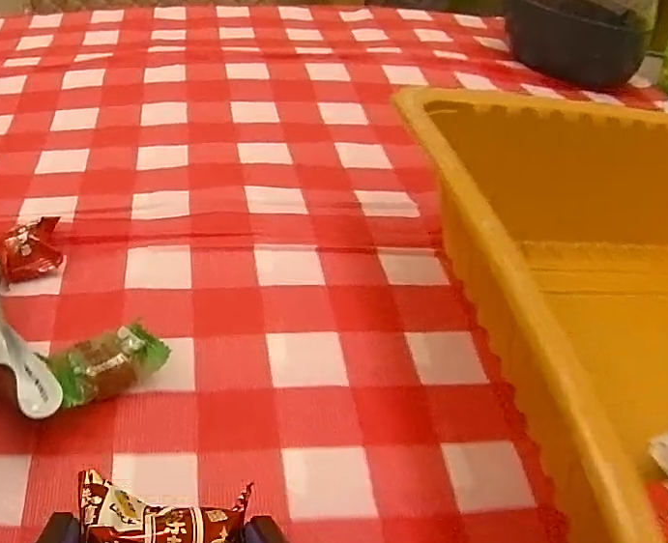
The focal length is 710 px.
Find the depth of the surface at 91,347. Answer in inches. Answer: 9.5 in
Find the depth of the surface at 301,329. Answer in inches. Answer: 11.0 in
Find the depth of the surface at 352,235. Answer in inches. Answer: 13.1 in
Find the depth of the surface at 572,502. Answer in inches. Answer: 8.0 in
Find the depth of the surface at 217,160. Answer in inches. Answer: 15.0 in
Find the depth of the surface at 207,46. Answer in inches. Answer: 20.6 in
